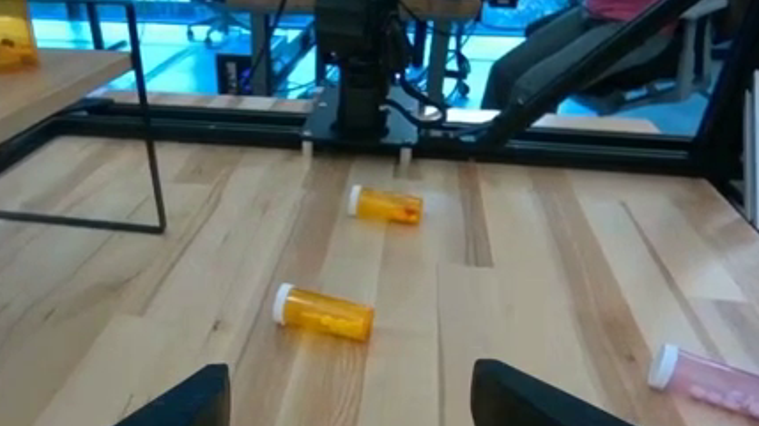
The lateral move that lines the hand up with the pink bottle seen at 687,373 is 21.2 centimeters right.
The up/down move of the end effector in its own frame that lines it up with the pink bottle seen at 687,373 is 10.1 centimeters down.
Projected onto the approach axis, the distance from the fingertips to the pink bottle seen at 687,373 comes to 19.2 centimeters.
